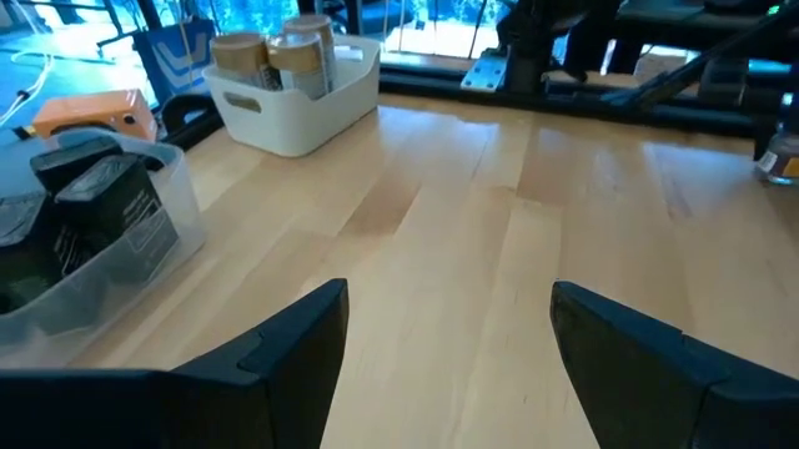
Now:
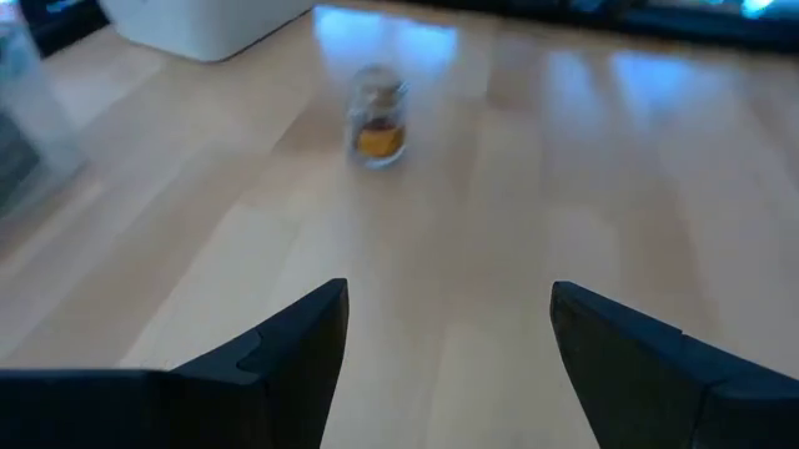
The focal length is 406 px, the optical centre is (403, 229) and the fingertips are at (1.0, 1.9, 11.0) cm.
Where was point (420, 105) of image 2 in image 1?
[461, 193]
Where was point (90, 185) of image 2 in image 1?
[209, 258]
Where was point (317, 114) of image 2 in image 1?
[377, 199]
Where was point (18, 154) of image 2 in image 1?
[164, 236]
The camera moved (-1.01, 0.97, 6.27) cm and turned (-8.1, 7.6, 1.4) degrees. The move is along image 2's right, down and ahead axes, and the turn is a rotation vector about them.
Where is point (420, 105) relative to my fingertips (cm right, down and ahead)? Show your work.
In image 1: (461, 193)
Lens distortion: small
With the camera's turn undone = (461, 193) rotated by (8.1, -7.6, -1.4) degrees = (406, 134)
Parallax in y = 134 - 105 = 29 px
Pixels from centre = 134 - 229 = -95 px
Depth = (focal length * move down - pixels from centre * move ahead) / parallax = (406 * 0.97 - (-95) * 6.27) / 29 = (393.82 - (-595.65)) / 29 = 989.47 / 29 = 34.1 cm
Right of the camera = (x - centre x) * depth / focal length = (420 - 403) * 34.1 / 406 = 1.4 cm
Down from the camera = (y - centre y) * depth / focal length = (105 - 229) * 34.1 / 406 = -10.4 cm
From the fingertips = (right, down, depth) - fingertips = (1.4, -10.4, 34.1) - (1.0, 1.9, 11.0) = (0.4, -12.3, 23.1) cm
Between the fingers? no
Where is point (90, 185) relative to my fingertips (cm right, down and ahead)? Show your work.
In image 1: (209, 258)
Lens distortion: small
With the camera's turn undone = (209, 258) rotated by (8.1, -7.6, -1.4) degrees = (138, 206)
Parallax in x = 138 - 90 = 48 px
Pixels from centre = 138 - 403 = -265 px
Depth = (focal length * move right - pixels from centre * move ahead) / parallax = (406 * (-1.01) - (-265) * 6.27) / 48 = (-410.06 - (-1661.55)) / 48 = 1251.49 / 48 = 26.1 cm
Right of the camera ≈ -20.4 cm
Down from the camera ≈ -2.9 cm
From the fingertips = (right, down, depth) - fingertips = (-20.4, -2.9, 26.1) - (1.0, 1.9, 11.0) = (-21.4, -4.8, 15.1) cm
Between the fingers? no
